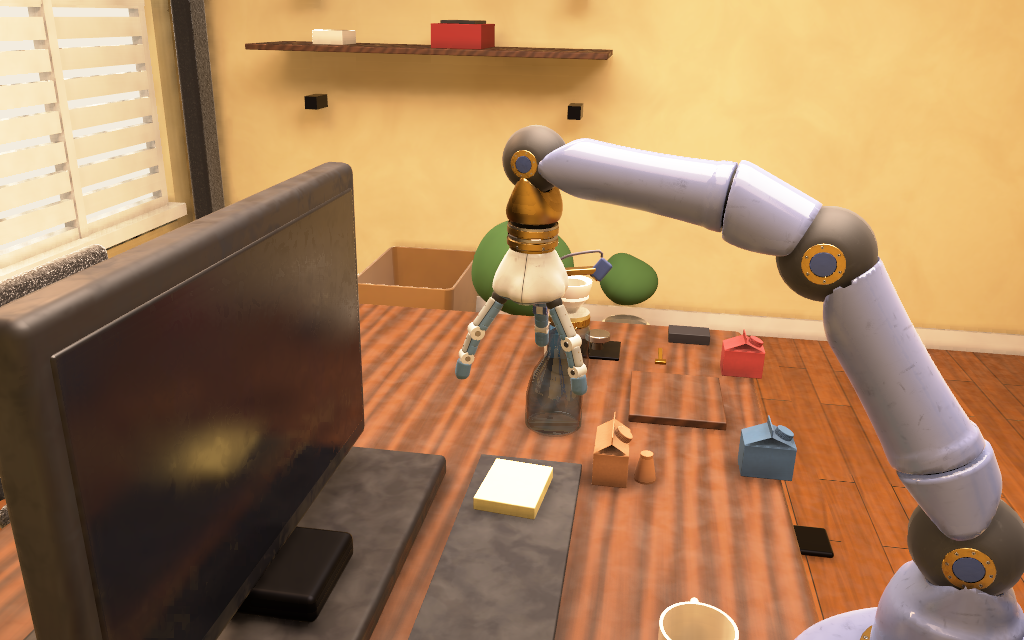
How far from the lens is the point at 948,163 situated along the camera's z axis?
3765mm

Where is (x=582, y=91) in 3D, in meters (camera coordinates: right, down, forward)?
(0.333, -1.081, 3.915)

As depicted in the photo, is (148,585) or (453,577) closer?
(148,585)

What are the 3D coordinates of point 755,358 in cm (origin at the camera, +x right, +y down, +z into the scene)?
(54.0, 8.5, 183.7)

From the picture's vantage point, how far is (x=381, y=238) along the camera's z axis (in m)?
4.330

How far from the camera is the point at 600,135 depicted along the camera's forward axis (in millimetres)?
3971

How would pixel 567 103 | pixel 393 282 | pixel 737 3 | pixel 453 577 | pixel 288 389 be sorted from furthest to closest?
pixel 393 282 > pixel 567 103 > pixel 737 3 > pixel 453 577 > pixel 288 389

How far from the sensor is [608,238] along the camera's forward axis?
413.6 centimetres

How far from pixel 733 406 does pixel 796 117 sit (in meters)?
2.509

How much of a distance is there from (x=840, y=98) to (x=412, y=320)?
2.564 metres

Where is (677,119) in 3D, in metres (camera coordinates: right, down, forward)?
(0.778, -0.942, 3.889)

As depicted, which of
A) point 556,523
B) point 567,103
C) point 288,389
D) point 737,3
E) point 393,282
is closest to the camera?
point 288,389

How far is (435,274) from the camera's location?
4.300m

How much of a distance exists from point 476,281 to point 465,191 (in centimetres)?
117.8

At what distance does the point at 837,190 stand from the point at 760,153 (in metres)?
0.401

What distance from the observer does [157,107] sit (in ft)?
13.529

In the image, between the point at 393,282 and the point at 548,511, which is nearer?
the point at 548,511

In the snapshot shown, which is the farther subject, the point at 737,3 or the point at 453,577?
the point at 737,3

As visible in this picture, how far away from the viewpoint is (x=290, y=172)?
168.77 inches

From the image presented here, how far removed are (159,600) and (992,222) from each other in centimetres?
402.5

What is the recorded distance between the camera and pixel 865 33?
3639mm

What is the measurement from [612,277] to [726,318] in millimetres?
851

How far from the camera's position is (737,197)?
0.816 meters
